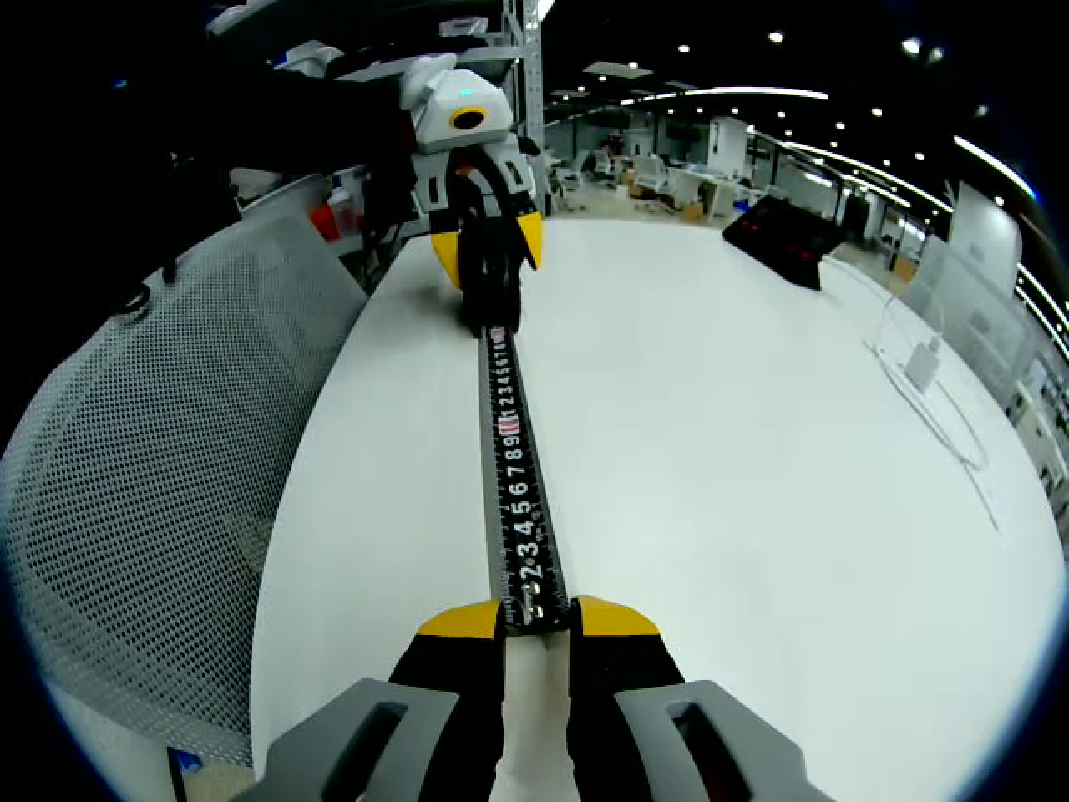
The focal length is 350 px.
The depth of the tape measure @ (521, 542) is 6 inches.
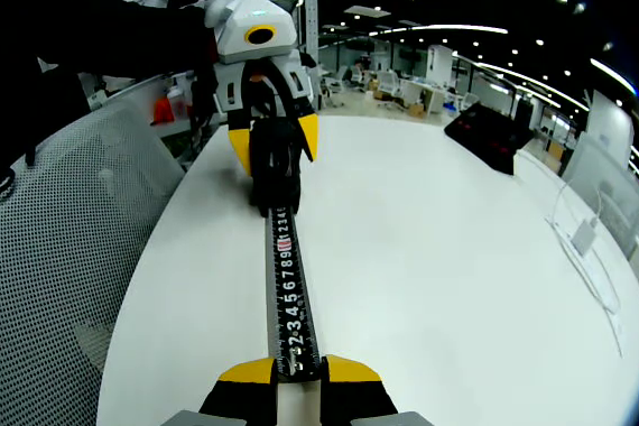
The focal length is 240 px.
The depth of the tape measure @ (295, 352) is 5 inches.
